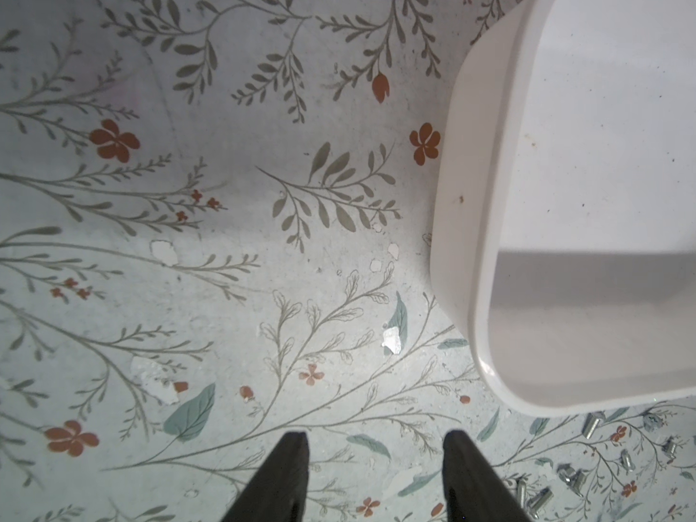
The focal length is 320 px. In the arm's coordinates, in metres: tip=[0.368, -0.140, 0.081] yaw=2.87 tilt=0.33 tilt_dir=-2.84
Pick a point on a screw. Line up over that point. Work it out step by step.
Screw: at (544, 496)
Going straight down, the gripper lands at: (342, 326)
Error right in the image ≈ 0.149 m
Error up in the image ≈ -0.156 m
Image right, in the arm's axes = (cos(yaw), sin(yaw)) = (cos(2.87), sin(2.87)) = (-0.963, 0.268)
Image up, in the arm's axes = (-sin(yaw), cos(yaw)) = (-0.268, -0.963)
Move = error right × image right + error up × image up = 0.149 × (-0.963, 0.268) + (-0.156) × (-0.268, -0.963) = (-0.102, 0.190) m
Goal = tip + move = (0.368, -0.140) + (-0.102, 0.190) = (0.266, 0.050) m
Length of the move = √((-0.102)² + 0.190²) = 0.216 m
Lined up already (within 0.02 m)? 0.216 ≥ 0.02, so no
